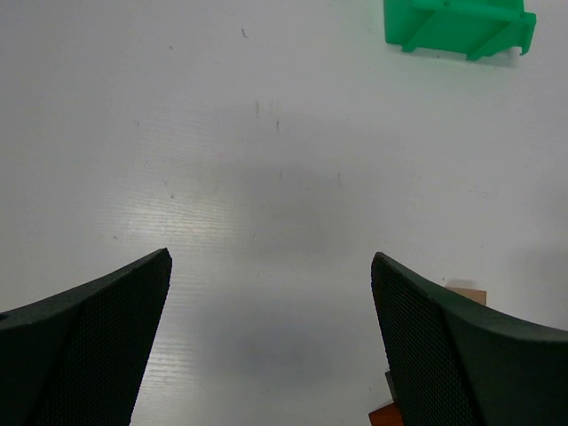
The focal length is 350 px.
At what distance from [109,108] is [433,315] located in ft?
1.171

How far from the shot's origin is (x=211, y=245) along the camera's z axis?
0.343 m

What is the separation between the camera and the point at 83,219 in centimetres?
32.5

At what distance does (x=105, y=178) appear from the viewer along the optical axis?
0.333 m

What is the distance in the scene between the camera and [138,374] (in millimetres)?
119

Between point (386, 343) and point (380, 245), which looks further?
point (380, 245)

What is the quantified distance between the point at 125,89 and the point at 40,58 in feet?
0.277

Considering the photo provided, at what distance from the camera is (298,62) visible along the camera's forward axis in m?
0.388

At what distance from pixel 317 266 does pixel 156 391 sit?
0.629 feet

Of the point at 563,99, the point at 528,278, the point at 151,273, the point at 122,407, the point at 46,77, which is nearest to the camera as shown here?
the point at 122,407

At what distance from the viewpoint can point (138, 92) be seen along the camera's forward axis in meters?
0.350

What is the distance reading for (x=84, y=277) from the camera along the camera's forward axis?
31.8 cm

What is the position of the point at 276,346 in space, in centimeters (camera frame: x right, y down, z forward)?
(-0.6, 12.9, 34.1)

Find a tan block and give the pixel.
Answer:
[468,295]

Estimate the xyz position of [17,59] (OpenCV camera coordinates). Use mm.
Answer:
(-257, -151, 333)

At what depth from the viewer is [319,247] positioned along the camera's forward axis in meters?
0.363

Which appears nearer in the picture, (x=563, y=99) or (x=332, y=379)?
(x=332, y=379)

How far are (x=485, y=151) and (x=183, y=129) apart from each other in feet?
1.157
